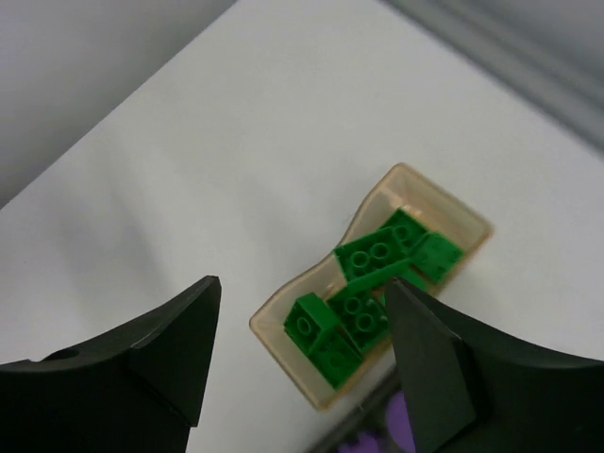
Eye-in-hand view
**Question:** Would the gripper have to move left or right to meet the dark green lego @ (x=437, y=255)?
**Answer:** right

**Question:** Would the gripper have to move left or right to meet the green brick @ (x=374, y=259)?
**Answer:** right

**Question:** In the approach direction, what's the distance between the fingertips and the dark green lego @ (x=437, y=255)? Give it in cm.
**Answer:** around 8.8 cm

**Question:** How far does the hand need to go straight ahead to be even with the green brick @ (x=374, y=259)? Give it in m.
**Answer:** around 0.089 m

